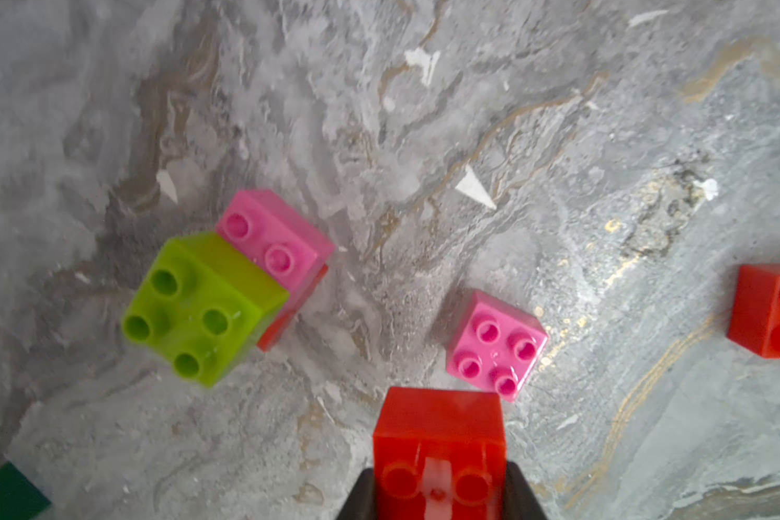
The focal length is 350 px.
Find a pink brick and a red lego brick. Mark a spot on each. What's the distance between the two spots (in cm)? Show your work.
Pink brick: at (494, 350), depth ≈ 14.0 cm
Red lego brick: at (438, 433), depth ≈ 8.0 cm
Offset in the image plane ≈ 2.3 cm
Depth offset = 14.0 - 8.0 = 6.0 cm
Straight-line distance = √(offset in the image plane² + depth offset²) = √(2.3² + 6.0²) = 6.4 cm
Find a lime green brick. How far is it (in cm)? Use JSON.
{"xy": [204, 304], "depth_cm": 10.0}
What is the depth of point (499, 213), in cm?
14.6
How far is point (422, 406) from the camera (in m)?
0.090
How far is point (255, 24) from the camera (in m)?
0.134
